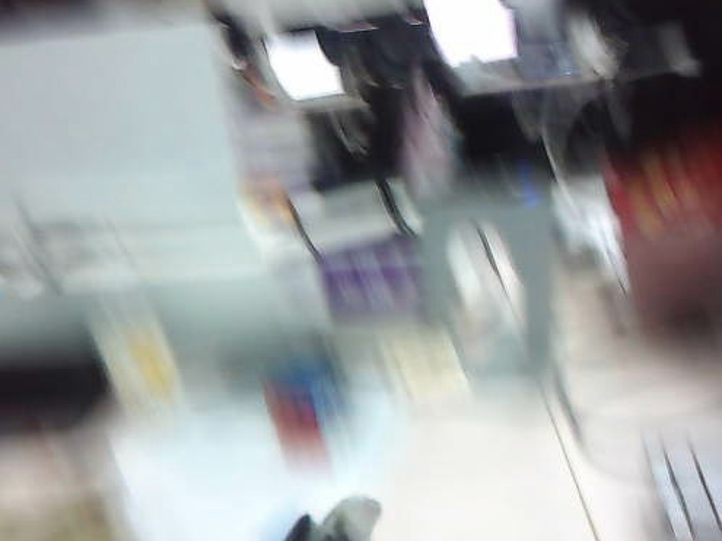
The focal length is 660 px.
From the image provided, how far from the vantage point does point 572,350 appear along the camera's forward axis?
2.316 feet

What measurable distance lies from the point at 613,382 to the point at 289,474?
321 mm

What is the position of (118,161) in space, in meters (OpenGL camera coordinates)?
(-0.321, 0.145, -0.891)

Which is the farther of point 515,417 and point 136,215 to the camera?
point 136,215

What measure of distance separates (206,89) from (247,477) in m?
0.473

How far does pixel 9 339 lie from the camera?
0.821m

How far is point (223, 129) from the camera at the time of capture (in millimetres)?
830

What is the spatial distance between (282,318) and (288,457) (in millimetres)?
208

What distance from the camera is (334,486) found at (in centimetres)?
55.9

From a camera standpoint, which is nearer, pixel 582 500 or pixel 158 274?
pixel 582 500

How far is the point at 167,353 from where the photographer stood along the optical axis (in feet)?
2.337

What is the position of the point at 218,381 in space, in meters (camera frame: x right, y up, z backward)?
(-0.158, -0.123, -0.742)

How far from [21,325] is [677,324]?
76.2 centimetres

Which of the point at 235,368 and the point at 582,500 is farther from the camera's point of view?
the point at 235,368

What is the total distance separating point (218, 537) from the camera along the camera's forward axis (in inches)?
20.55

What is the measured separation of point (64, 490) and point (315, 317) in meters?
0.305

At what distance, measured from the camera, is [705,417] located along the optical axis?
22.69 inches

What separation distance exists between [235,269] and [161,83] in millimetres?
263

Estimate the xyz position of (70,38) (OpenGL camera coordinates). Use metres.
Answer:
(-0.365, 0.292, -0.846)

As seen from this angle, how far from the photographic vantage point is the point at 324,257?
74.6cm

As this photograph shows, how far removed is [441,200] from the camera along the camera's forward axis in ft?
2.203
